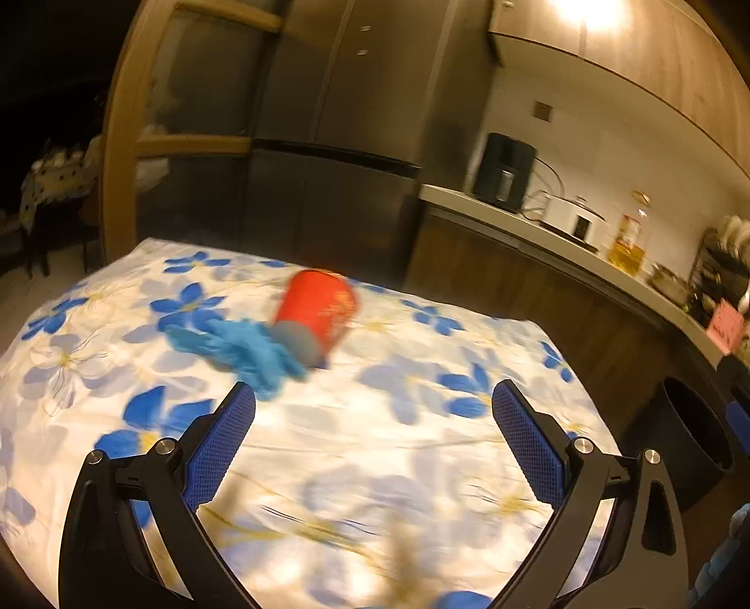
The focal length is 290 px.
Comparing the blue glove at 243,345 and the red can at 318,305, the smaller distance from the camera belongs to the blue glove.
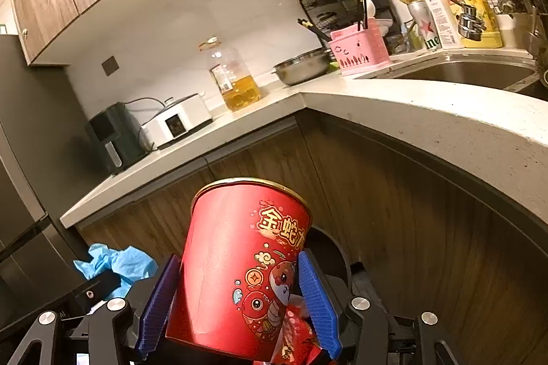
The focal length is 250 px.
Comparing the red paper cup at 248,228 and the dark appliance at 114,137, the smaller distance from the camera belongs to the red paper cup.
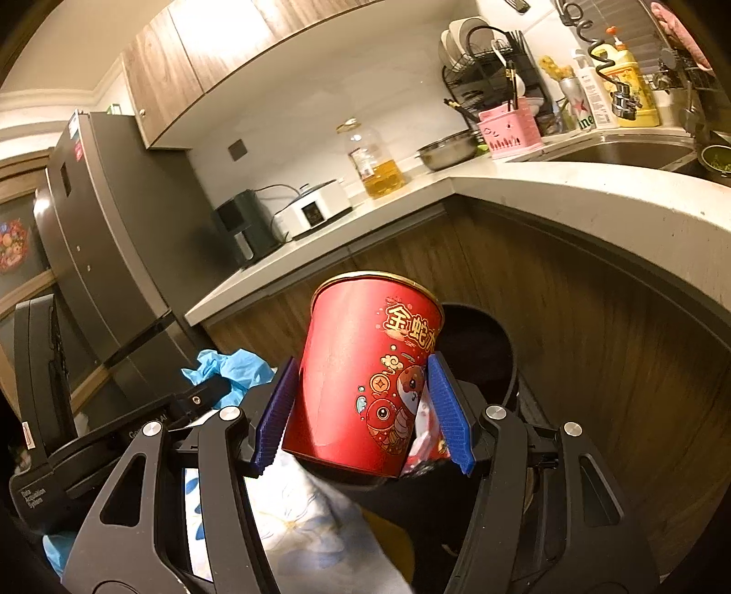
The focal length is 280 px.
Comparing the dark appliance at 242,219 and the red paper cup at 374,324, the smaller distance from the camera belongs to the red paper cup.
